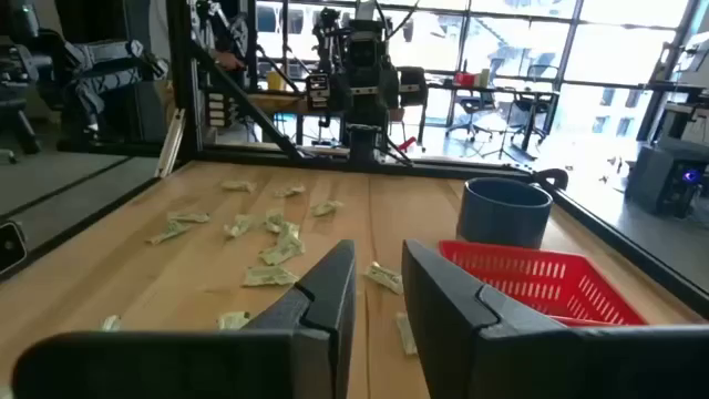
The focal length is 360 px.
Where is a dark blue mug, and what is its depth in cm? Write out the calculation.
Location: (505, 208)
Endpoints: (462, 206), (547, 219)
Size in the image = √((547 - 462)² + (219 - 206)²) = 86 px
Real size ≈ 9.7 cm
Depth = focal length × real size / size in the image = 360 × 9.7 / 86 = 40.6 cm
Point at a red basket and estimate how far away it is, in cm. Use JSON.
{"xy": [552, 280], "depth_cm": 37.5}
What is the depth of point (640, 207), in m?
3.03
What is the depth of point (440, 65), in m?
4.20
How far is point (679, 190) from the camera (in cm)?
280.5
